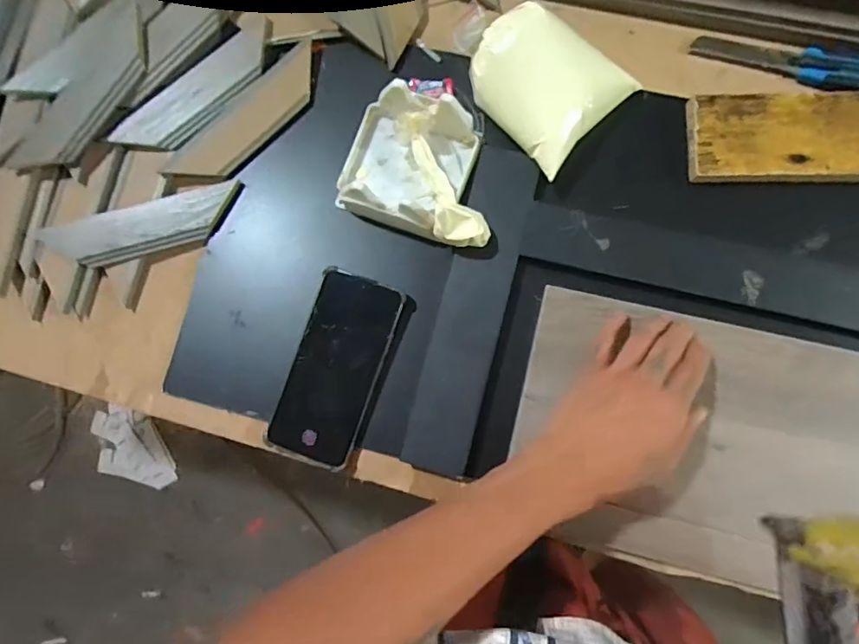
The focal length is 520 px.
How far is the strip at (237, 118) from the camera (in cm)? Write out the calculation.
Opposite edges: (164, 175), (311, 41)
Physical span across the line of sight ~ 18.9 cm
Span in the image = sqrt((311 - 164)**2 + (175 - 41)**2) = 199 px
Distance from the camera = focal length * physical span / span in the image = 520 * 18.9 / 199 = 49.4 cm
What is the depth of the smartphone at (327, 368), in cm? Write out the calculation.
Opposite edges: (369, 278), (303, 461)
Physical span across the line of sight ~ 16.8 cm
Span in the image = sqrt((369 - 303)**2 + (461 - 278)**2) = 195 px
Distance from the camera = focal length * physical span / span in the image = 520 * 16.8 / 195 = 44.8 cm
